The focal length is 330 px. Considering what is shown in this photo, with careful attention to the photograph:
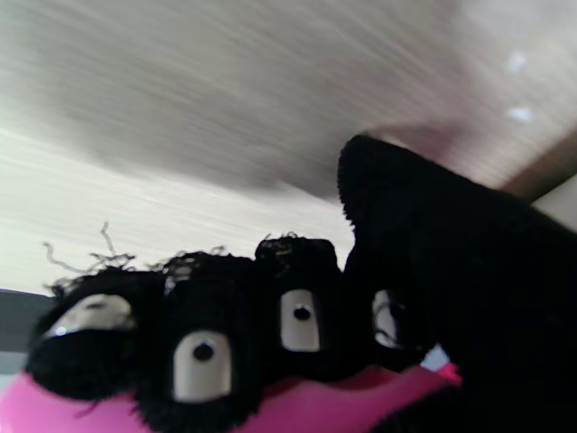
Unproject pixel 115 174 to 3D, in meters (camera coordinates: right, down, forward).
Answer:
(-0.058, -0.014, 0.110)

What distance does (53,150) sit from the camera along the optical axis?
0.099 metres

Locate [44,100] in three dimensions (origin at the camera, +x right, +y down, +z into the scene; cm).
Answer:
(-6.0, -2.9, 8.0)

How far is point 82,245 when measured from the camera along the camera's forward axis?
172 millimetres

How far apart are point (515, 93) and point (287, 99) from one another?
52 millimetres

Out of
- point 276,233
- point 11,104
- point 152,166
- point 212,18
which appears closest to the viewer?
point 212,18

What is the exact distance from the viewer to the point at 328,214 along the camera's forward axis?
13.2 cm

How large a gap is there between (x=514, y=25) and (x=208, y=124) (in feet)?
0.227

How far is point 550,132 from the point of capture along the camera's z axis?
86 millimetres

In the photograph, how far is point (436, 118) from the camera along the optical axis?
83mm

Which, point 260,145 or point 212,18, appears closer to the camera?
point 212,18

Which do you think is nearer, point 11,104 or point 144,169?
point 11,104

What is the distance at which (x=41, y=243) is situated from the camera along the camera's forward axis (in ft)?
0.565

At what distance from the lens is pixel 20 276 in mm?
237

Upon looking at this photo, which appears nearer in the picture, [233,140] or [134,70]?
[134,70]

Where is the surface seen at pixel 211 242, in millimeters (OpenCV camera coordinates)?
(-38, 13, 163)

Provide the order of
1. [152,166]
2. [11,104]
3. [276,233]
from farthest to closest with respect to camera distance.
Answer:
[276,233]
[152,166]
[11,104]

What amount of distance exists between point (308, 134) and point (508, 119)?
0.050 m

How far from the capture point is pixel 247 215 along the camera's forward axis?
13.5cm

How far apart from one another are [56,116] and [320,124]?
69mm

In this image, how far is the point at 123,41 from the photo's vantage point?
0.216 ft

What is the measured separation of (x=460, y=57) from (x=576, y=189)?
6.9 cm
